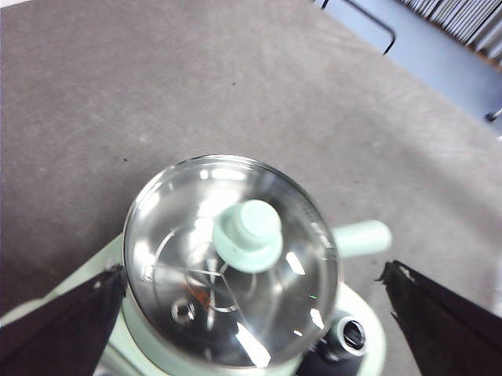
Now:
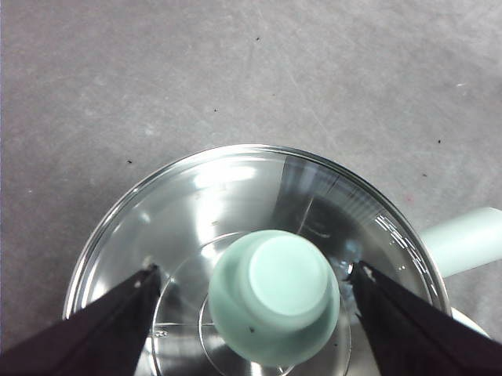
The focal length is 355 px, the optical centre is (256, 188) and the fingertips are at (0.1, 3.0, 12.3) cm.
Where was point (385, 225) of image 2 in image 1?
[310, 218]
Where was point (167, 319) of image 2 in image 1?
[166, 259]
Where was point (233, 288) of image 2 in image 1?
[226, 228]
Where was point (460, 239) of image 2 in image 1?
[354, 235]
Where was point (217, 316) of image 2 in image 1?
[215, 244]
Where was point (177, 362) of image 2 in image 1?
[168, 287]
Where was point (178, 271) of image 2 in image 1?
[176, 231]
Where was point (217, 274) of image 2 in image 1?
[216, 222]
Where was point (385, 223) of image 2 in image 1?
[310, 217]
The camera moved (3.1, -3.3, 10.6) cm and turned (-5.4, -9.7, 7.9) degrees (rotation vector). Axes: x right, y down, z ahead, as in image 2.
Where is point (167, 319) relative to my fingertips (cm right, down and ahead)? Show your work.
Match in image 1: (166, 259)
Lens distortion: small
Corrected for the turn = (166, 259) rotated by (5.4, 9.7, -7.9) degrees = (236, 231)
Disparity in y = 231 − 319 = -88 px
Pixels from centre = 231 − 188 = 43 px
Depth = (focal length × move down − pixels from centre × move ahead) ÷ disparity = (355 × (-3.3) − 43 × 10.6) ÷ (-88) = (-1171.5 − 455.8) ÷ (-88) = -1627.3 ÷ (-88) = 18.5 cm
Right of the camera = (x − centre x) × depth ÷ focal length = (167 − 256) × 18.5 ÷ 355 = -4.6 cm
Down from the camera = (y − centre y) × depth ÷ focal length = (319 − 188) × 18.5 ÷ 355 = 6.8 cm
From the fingertips = (right, down, depth) − fingertips = (-4.6, 6.8, 18.5) − (0.1, 3.0, 12.3) = (-4.7, 3.8, 6.2) cm
Would closing now pinch that exact spot? no
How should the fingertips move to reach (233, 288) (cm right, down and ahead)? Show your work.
Match in image 1: (226, 228)
Lens distortion: small
Corrected for the turn = (226, 228) rotated by (5.4, 9.7, -7.9) degrees = (290, 194)
Disparity in y = 194 − 288 = -94 px
Pixels from centre = 194 − 188 = 6 px
Depth = (focal length × move down − pixels from centre × move ahead) ÷ disparity = (355 × (-3.3) − 6 × 10.6) ÷ (-94) = (-1171.5 − 63.6) ÷ (-94) = -1235.1 ÷ (-94) = 13.1 cm
Right of the camera = (x − centre x) × depth ÷ focal length = (233 − 256) × 13.1 ÷ 355 = -0.8 cm
Down from the camera = (y − centre y) × depth ÷ focal length = (288 − 188) × 13.1 ÷ 355 = 3.7 cm
From the fingertips = (right, down, depth) − fingertips = (-0.8, 3.7, 13.1) − (0.1, 3.0, 12.3) = (-0.9, 0.7, 0.8) cm
Would closing now pinch that exact spot? yes
